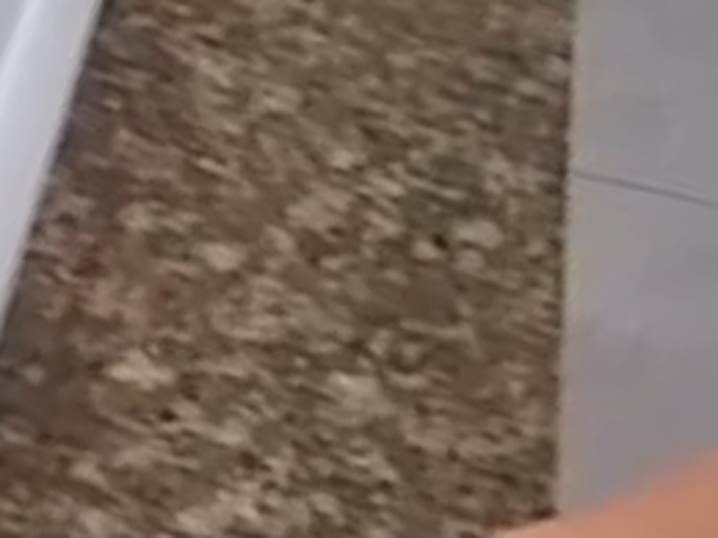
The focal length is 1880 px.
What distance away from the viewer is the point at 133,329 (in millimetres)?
473

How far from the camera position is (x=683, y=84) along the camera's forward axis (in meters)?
1.685

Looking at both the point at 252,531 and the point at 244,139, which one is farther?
the point at 244,139

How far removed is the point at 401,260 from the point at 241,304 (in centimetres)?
4.6

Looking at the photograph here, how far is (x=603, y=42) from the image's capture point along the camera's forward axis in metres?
1.652

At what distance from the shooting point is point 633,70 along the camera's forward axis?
167.2cm

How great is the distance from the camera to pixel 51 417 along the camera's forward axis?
0.451 m

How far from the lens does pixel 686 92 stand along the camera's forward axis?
168.6cm

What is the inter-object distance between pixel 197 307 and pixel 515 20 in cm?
14.7

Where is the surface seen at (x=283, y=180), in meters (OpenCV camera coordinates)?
(-0.021, -0.024, 0.511)

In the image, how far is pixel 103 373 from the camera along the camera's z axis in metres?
0.462

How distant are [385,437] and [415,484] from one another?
0.047ft

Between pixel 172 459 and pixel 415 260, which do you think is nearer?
pixel 172 459

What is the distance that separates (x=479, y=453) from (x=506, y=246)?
2.64 inches

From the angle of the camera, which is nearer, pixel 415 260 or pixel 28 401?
pixel 28 401

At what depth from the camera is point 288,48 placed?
542mm

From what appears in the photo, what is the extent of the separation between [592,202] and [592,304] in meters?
0.080

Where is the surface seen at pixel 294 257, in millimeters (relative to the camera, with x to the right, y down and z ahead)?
(-17, -3, 496)

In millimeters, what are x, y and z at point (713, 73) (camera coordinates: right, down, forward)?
(305, -172, 1691)

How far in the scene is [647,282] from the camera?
58.79 inches

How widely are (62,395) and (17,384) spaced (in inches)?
0.46
